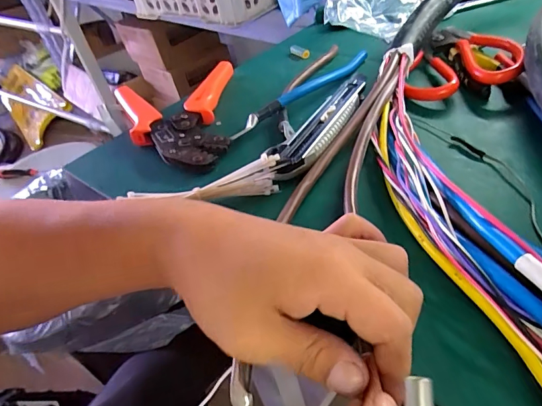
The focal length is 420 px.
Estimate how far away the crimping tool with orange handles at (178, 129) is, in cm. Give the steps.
Endpoints: (115, 89), (225, 89)
Physical span ~ 10.9 cm
Apparent span = 225 - 115 = 110 px
Distance from the camera = focal length * physical span / apparent span = 420 * 10.9 / 110 = 41.6 cm
